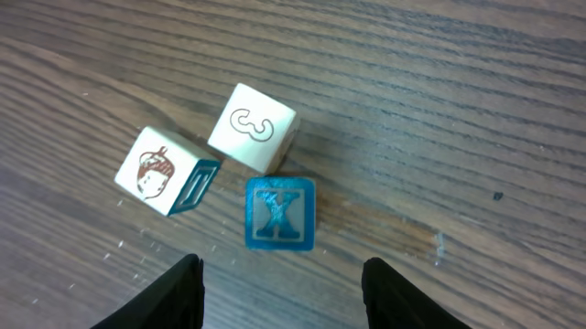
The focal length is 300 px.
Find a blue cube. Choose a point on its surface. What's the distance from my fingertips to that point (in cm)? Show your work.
Where the fingertips would meet: at (289, 272), depth ~ 9.5 cm
Blue cube: at (279, 223), depth ~ 12.5 cm
Forward = object depth - fingertip depth = 12.5 - 9.5 = 3.0 cm
Right of the fingertips ~ -0.4 cm
Down from the fingertips ~ -0.9 cm
Total distance = sqrt(forward**2 + right**2 + down**2) = sqrt(3.0**2 + (-0.4)**2 + (-0.9)**2) = 3.2 cm
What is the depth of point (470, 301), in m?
0.15
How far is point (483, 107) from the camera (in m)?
0.15
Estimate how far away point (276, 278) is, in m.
0.16
